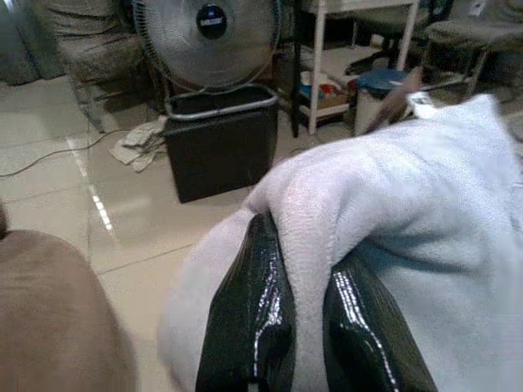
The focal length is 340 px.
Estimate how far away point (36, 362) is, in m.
0.462
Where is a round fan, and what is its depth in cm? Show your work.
Pixel: (211, 46)
Edge pixels: (144, 46), (274, 46)
Apparent span = 274 - 144 = 130 px
Physical span ≈ 41.0 cm
Distance from the camera = focal length × physical span / apparent span = 340 × 41.0 / 130 = 107.2 cm
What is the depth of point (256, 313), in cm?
6.1
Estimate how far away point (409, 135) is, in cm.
14.2
